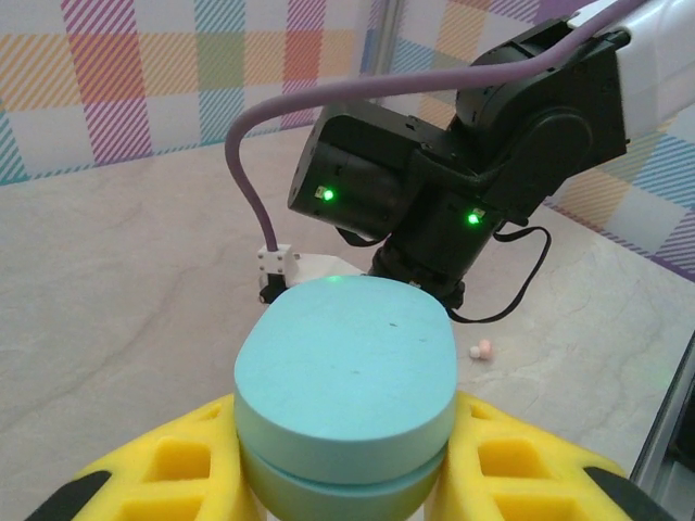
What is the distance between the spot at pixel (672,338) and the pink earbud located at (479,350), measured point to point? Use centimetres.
27.7 centimetres.
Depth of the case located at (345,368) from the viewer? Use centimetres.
7.1 centimetres.
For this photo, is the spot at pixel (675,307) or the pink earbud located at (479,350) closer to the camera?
The pink earbud located at (479,350).
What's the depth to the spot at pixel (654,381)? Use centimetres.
45.4 centimetres.
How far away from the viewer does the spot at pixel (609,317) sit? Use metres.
0.530 metres.
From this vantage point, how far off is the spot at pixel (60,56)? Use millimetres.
535 millimetres.
